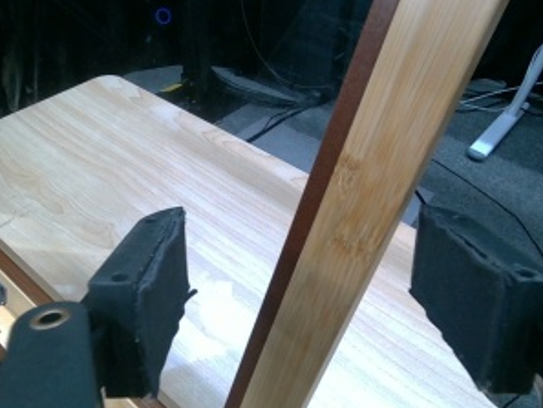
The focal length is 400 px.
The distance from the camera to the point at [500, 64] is 5.8 ft.
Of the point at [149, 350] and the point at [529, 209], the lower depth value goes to the point at [149, 350].
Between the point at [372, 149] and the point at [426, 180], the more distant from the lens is the point at [426, 180].
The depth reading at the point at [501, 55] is 5.7 ft.
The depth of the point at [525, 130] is 5.3 ft.
